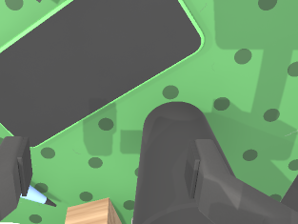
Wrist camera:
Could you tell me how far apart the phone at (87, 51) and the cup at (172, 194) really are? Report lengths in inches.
4.3
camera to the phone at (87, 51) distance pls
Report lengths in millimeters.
244
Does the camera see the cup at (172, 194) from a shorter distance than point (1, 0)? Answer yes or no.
Yes.
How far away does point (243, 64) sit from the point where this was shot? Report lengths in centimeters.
26.4
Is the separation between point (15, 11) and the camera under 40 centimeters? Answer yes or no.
Yes.
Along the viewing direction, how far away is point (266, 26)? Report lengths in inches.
9.8
